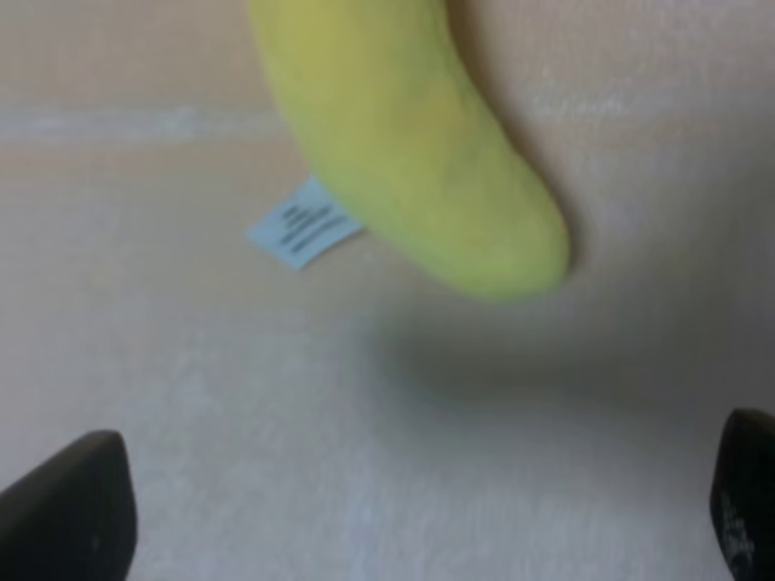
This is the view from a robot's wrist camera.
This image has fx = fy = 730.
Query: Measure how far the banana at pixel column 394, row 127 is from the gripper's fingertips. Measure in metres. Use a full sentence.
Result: The banana at pixel column 394, row 127 is located 0.09 meters from the end effector's fingertips.
